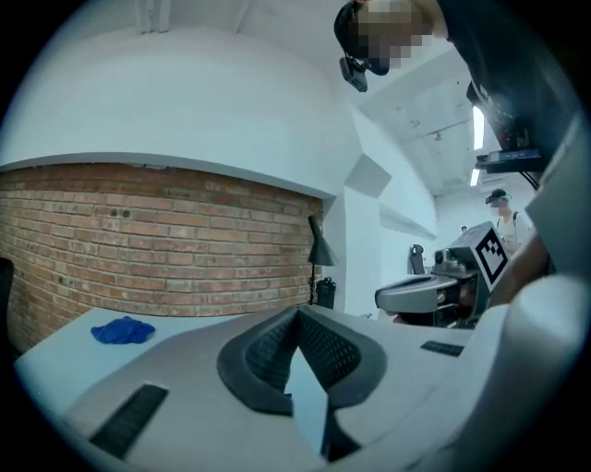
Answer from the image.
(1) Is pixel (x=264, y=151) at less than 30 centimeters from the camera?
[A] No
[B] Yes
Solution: [A]
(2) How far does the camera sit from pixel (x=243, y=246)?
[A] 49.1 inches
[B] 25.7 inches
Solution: [B]
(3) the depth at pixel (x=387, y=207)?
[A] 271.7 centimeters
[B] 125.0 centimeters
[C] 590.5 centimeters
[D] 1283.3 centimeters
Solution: [B]
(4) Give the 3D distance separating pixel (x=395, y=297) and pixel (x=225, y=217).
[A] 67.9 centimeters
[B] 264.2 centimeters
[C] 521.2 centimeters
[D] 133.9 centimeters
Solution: [A]
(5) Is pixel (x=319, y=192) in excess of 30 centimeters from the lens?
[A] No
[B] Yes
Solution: [B]
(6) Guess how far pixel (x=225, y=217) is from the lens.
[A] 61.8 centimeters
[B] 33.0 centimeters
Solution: [A]
